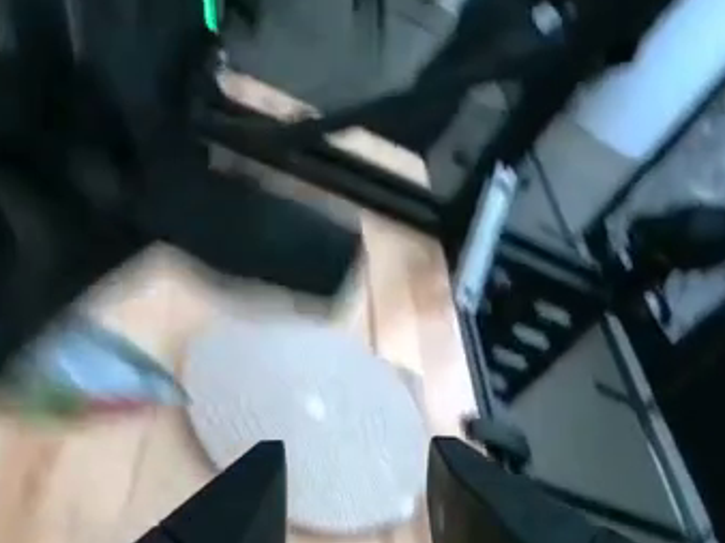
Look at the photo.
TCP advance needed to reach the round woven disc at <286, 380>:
37.8 cm
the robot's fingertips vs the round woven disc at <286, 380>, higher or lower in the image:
lower
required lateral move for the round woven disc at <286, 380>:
left
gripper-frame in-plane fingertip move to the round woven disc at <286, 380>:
left: 2.1 cm / down: 13.9 cm
